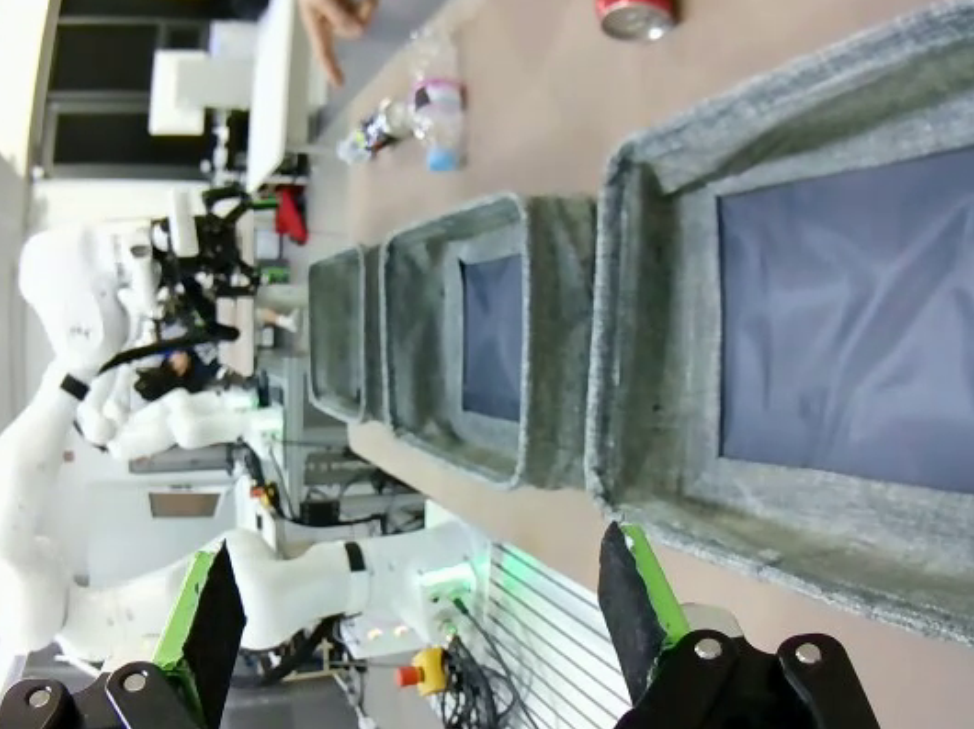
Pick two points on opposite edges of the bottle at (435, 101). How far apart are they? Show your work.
True size ≈ 5.8 cm
Edges: (410, 101), (464, 101)
Size in pixels = 464 − 410 = 54 px
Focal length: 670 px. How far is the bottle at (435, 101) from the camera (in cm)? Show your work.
Distance from the camera = focal length × true size ÷ size in pixels = 670 × 5.8 ÷ 54 = 72.0 cm
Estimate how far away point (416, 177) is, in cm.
83.9
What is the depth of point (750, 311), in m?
0.348
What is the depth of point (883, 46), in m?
0.188
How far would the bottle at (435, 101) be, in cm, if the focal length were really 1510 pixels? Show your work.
Distance from the camera = focal length × true size ÷ size in pixels = 1510 × 5.8 ÷ 54 = 162.2 cm
